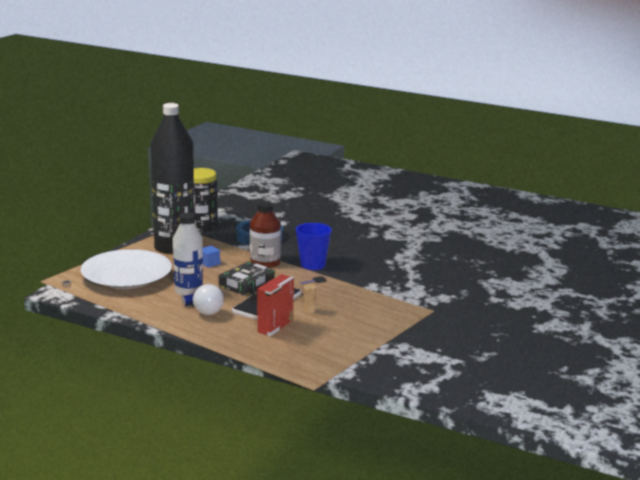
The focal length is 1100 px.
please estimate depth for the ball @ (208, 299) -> 2.02 m.
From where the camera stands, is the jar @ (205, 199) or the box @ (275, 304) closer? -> The box.
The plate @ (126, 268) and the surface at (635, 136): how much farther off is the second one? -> 3.78 m.
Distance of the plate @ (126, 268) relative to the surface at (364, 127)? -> 3.94 m.
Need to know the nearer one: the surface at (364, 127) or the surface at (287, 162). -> The surface at (287, 162).
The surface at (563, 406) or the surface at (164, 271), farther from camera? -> The surface at (164, 271).
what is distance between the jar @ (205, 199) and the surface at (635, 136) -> 4.14 m.
